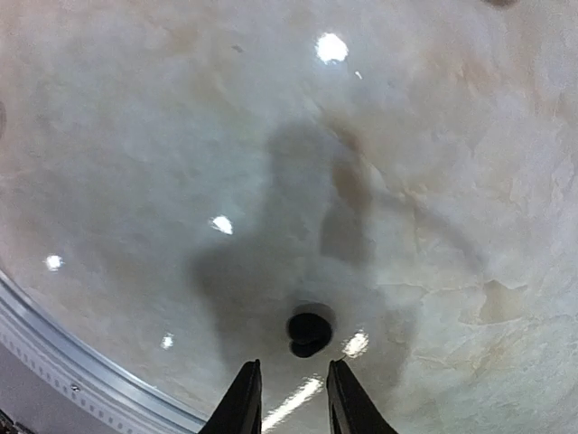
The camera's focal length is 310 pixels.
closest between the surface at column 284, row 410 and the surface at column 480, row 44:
surface at column 480, row 44
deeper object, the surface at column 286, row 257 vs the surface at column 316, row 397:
surface at column 316, row 397
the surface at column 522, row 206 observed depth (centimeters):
12.0
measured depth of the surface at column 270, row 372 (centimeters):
16.9
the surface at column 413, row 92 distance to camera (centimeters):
11.1
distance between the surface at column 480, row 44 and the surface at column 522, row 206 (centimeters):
7.8
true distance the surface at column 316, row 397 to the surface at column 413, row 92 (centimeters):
18.0
